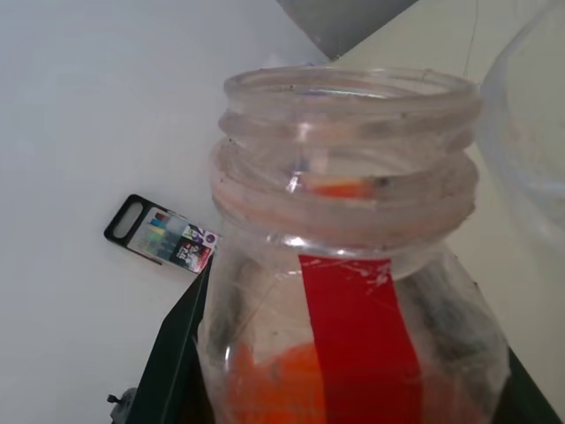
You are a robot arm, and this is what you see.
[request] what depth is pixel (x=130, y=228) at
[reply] approximately 0.530 metres
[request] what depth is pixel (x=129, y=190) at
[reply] approximately 0.557 metres
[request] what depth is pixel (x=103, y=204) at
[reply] approximately 0.533 metres
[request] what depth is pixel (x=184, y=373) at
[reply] approximately 0.062 metres
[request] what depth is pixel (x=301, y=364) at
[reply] approximately 0.074 metres
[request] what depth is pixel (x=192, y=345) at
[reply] approximately 0.068 metres
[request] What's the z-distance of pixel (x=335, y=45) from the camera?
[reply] approximately 0.825 metres
